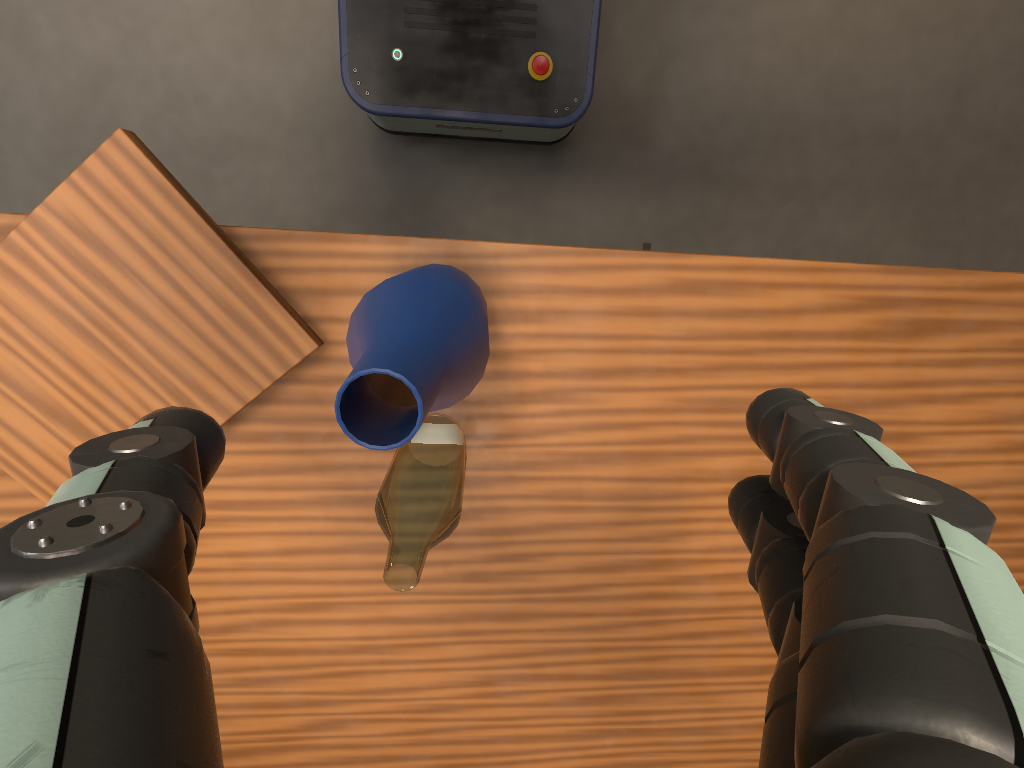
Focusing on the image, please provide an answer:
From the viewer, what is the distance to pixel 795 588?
110 millimetres

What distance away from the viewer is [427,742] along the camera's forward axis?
65.4 cm

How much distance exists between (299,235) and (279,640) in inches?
18.94

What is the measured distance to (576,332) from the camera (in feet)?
1.636

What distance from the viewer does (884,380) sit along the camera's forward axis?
531 mm

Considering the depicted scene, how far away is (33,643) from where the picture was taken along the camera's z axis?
5.9 centimetres

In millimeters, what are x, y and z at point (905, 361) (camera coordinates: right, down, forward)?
(427, -24, 526)

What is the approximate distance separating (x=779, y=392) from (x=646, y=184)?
123.7cm

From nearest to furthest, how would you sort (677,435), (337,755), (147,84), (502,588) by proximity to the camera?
(677,435), (502,588), (337,755), (147,84)

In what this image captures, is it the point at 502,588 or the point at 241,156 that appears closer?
the point at 502,588

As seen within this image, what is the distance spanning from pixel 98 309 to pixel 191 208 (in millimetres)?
134

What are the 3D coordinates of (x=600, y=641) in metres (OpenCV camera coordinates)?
(0.113, 0.328, 0.618)

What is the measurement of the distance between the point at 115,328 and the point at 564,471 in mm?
467

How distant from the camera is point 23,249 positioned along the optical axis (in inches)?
17.07

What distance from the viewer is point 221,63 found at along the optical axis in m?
1.120

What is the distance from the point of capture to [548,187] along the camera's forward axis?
1232 millimetres

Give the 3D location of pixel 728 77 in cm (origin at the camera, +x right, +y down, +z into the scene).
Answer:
(52.7, -74.5, 117.9)

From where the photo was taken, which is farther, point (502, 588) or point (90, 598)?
point (502, 588)

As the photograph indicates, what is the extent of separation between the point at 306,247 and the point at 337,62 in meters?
0.935

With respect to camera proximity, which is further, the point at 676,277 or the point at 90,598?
the point at 676,277

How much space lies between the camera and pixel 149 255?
1.444 ft

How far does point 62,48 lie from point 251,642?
1377mm

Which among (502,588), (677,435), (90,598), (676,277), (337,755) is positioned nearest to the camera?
(90,598)
